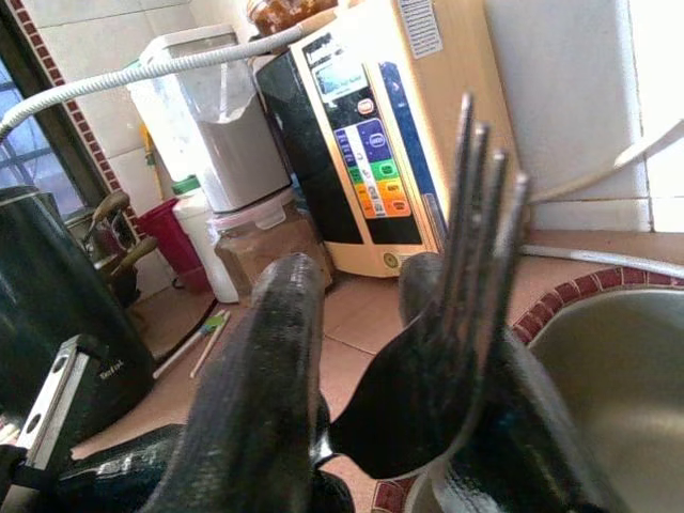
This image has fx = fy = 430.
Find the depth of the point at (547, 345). About 37.2 cm.
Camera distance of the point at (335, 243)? About 54.7 cm.
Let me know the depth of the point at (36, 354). About 42.8 cm.
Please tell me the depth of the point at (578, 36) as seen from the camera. About 39.9 cm.
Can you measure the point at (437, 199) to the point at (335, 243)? About 18.5 cm.
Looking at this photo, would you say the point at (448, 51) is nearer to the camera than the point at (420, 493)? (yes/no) No.
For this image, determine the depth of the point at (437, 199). About 39.2 cm.
